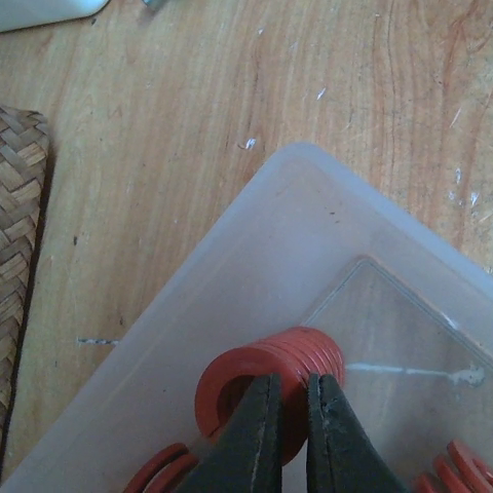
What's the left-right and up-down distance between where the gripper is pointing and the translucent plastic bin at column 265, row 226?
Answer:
The offset is 0.7 cm left and 3.6 cm up.
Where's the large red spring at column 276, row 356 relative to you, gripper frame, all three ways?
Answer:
The large red spring at column 276, row 356 is 0.4 cm left, 1.1 cm up and 0.0 cm back.
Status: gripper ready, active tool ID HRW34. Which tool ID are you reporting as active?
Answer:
The active tool ID is HRW34.
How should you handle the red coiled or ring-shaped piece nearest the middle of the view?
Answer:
I should close my fingers gently around it and lift slowly, so that it doesn't get crushed or knock against the container wall.
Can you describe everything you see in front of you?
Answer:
A translucent plastic container sits on a wood-grain surface and holds red ring-shaped or coiled pieces, with my dark gripper fingers reaching in at the bottom. Part of a woven brown item is at the left edge. A bit of a pale object shows at the top left, and the surface has some small white marks.
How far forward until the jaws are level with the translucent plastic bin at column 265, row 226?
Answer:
1.6 cm ahead.
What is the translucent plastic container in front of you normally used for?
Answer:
It is normally used for storing or carrying small items.
